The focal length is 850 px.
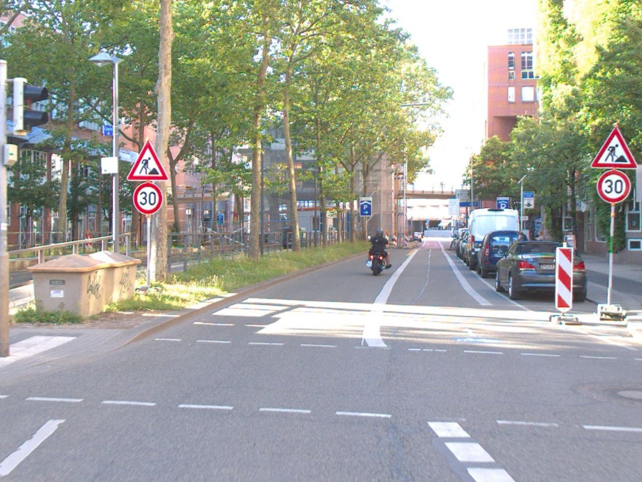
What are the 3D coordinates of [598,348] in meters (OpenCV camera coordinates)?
(3.81, 1.40, 11.76)

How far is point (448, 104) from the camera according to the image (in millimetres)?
67412

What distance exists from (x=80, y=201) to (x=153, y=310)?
6486cm

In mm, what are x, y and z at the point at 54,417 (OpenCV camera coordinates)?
(-2169, 1364, 6895)

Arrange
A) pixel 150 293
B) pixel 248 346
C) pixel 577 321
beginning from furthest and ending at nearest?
pixel 150 293 → pixel 577 321 → pixel 248 346

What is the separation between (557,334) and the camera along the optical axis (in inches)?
525

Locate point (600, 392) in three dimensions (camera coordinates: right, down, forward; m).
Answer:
(2.79, 1.44, 8.53)

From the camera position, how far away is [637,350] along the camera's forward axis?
11.6m

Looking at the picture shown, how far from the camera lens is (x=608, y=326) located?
14746 mm

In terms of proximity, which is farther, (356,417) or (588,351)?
(588,351)

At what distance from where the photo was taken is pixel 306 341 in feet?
38.6

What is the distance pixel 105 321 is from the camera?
517 inches

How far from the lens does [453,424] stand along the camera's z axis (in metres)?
6.95

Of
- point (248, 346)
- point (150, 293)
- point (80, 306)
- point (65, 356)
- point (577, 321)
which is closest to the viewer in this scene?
point (65, 356)

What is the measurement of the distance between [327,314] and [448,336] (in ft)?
11.2

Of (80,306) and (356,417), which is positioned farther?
(80,306)

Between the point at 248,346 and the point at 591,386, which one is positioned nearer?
the point at 591,386

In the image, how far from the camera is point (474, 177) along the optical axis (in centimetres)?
7727

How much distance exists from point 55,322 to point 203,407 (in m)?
6.23

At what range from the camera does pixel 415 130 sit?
7587cm

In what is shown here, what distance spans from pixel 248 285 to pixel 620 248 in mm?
25511

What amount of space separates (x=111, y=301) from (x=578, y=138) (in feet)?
69.0

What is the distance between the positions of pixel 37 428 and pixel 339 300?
41.3 feet
